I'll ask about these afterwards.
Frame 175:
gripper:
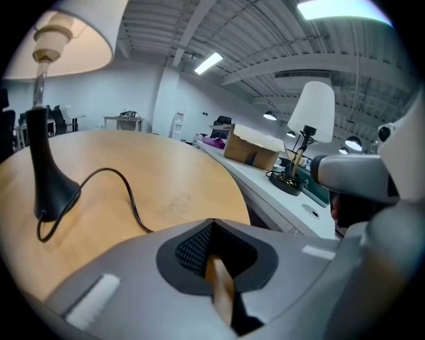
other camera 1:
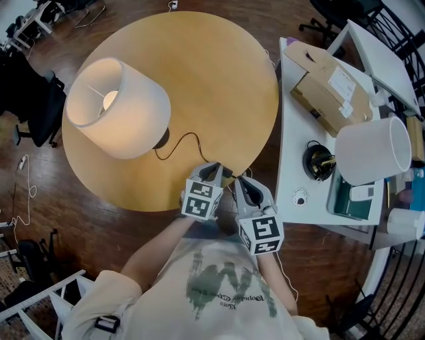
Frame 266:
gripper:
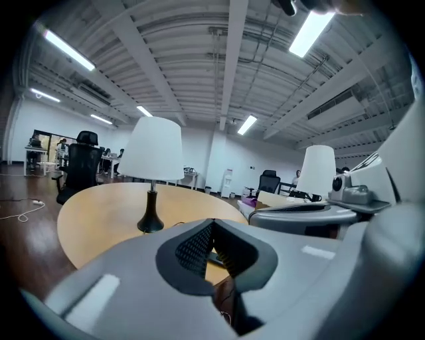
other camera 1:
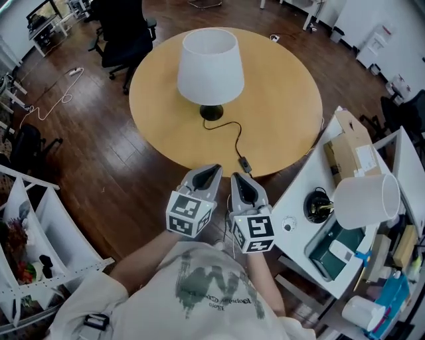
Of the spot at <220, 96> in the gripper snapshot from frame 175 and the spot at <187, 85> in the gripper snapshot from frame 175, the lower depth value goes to the spot at <187, 85> in the gripper snapshot from frame 175.
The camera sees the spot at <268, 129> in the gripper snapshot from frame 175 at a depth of 5.61 m.
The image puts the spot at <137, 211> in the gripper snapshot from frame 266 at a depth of 0.37 m.
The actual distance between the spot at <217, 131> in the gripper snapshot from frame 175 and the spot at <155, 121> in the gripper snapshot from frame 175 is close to 2.29 m.
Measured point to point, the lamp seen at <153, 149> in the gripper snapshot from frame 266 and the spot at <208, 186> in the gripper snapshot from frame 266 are 3.85 m apart.
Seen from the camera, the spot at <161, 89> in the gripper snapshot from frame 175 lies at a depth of 2.53 m.
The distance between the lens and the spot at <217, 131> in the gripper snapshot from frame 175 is 2.32 m.
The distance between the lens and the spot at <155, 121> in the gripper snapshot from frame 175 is 2.98 m.
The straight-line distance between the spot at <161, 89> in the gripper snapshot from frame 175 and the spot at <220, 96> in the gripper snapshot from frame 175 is 2.28 m.
